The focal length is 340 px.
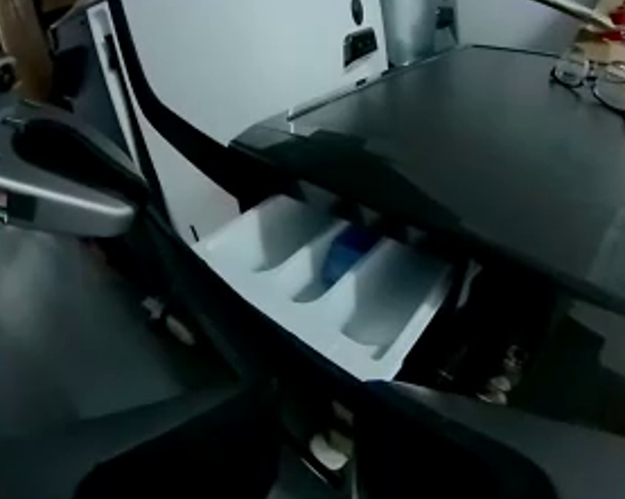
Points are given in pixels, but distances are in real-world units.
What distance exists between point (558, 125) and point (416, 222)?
17.8 cm

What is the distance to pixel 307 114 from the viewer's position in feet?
0.928

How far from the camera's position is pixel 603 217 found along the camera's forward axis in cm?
13.2

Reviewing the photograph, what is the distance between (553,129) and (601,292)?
16.9 cm

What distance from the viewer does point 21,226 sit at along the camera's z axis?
0.161m

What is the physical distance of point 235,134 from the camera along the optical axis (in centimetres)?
48.9

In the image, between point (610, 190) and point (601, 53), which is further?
point (601, 53)

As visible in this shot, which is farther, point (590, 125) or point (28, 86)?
point (28, 86)

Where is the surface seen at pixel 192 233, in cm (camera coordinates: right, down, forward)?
(-23.9, -2.9, 66.0)

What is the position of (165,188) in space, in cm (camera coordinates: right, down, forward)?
(-28.0, -11.2, 61.2)

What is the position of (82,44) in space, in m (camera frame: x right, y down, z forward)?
(-0.435, -0.368, 0.495)

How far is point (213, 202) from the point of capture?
58.3 cm

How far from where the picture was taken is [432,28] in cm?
92.5

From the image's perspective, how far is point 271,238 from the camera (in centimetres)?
22.4

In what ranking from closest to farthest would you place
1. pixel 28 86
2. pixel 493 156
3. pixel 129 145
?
pixel 493 156 < pixel 129 145 < pixel 28 86

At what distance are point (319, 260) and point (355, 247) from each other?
0.073 ft

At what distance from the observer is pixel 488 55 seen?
0.435 metres

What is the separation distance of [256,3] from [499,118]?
0.348m

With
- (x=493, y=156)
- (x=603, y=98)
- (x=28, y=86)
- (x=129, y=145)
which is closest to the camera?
(x=493, y=156)

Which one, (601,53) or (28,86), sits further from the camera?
(28,86)

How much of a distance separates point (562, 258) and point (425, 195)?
72 mm

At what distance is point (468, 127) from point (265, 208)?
0.160m

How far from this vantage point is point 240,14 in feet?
1.254
